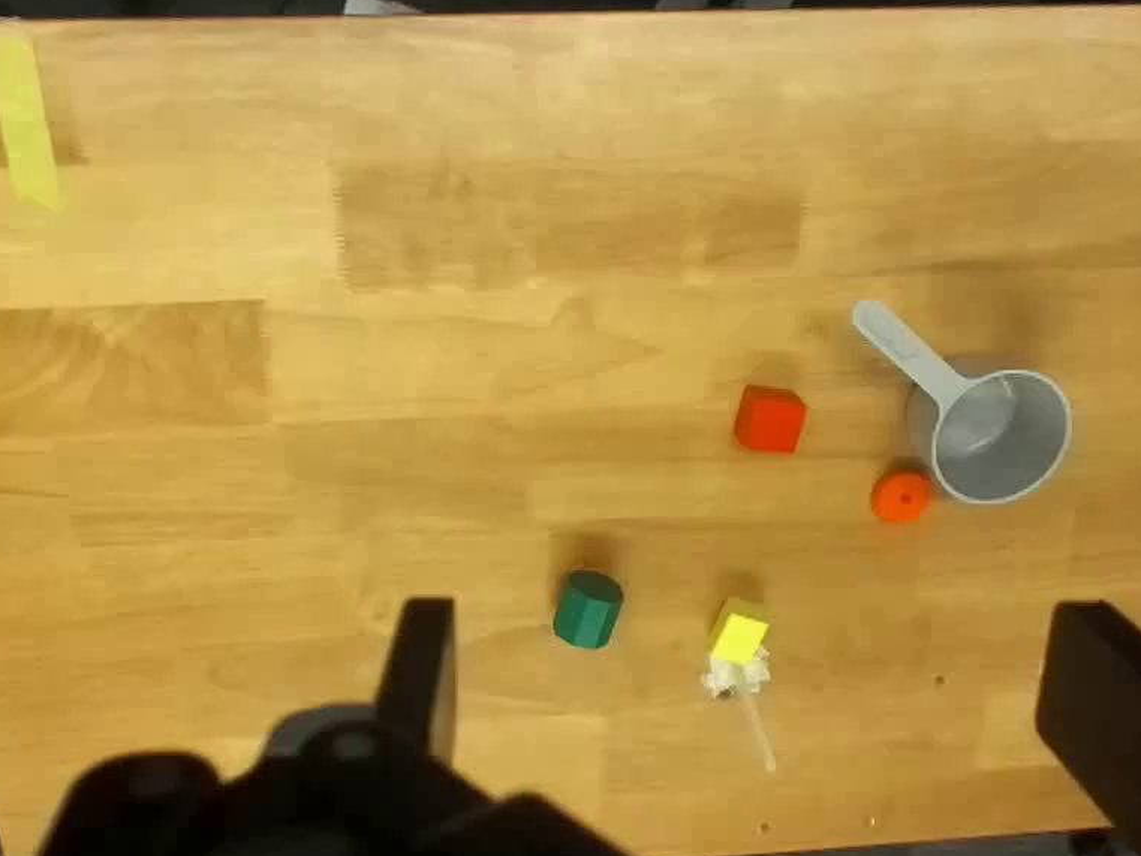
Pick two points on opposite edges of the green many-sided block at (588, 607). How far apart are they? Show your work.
Real span ~ 4.8 cm
Endpoints: (577, 645), (598, 573)
Span in pixels = sqrt((598 - 577)**2 + (645 - 573)**2) = 75 px
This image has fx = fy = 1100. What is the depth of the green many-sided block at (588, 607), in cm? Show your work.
Distance from the camera = focal length * real span / span in pixels = 1100 * 4.8 / 75 = 70.4 cm
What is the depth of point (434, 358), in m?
0.661
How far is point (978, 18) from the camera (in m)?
0.612
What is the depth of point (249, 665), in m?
0.737
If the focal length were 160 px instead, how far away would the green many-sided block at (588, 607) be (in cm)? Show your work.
Distance from the camera = focal length * real span / span in pixels = 160 * 4.8 / 75 = 10.2 cm
